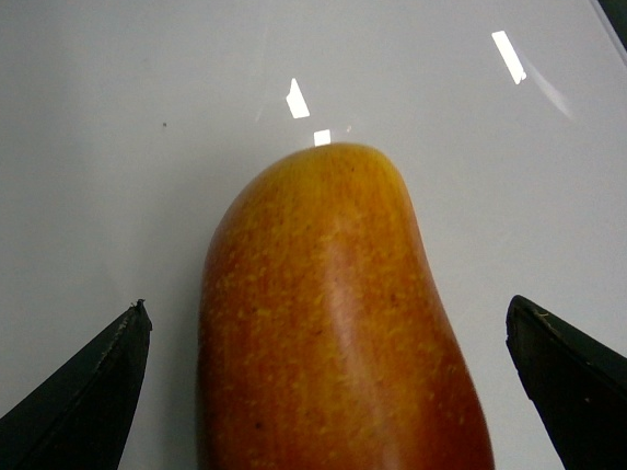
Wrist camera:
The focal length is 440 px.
the mango at (x=336, y=329) range from camera: 0.08 m
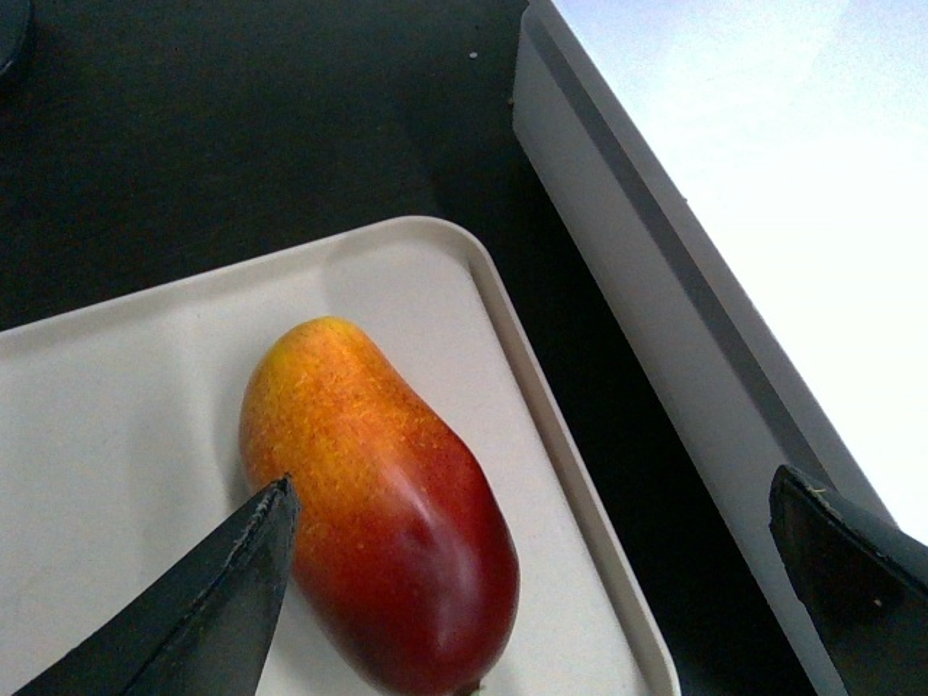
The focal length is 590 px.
the tray at (x=118, y=437) range from camera: 0.21 m
